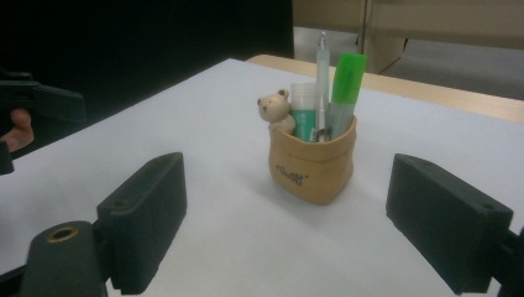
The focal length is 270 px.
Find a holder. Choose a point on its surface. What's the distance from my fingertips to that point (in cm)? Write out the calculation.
Where the fingertips would meet: pixel (282, 164), depth ≈ 11.2 cm
Holder: pixel (310, 165), depth ≈ 23.1 cm
Forward = object depth − fingertip depth = 23.1 − 11.2 = 11.9 cm
Right of the fingertips ≈ 3.3 cm
Down from the fingertips ≈ 0.8 cm
Distance = √(forward² + right² + down²) = √(11.9² + 3.3² + 0.8²) = 12.4 cm
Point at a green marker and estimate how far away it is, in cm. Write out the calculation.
Location: (351, 61)
Edges: (333, 93), (356, 99)
Size in pixels = √((356 − 333)² + (99 − 93)²) = 24 px
Real size ≈ 2.0 cm
Distance from the camera = focal length × real size / size in pixels = 270 × 2.0 / 24 = 22.5 cm
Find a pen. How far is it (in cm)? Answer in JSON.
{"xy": [323, 52], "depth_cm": 23.4}
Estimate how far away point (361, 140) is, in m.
0.33
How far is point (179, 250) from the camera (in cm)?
24.6
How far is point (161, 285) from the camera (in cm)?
22.2
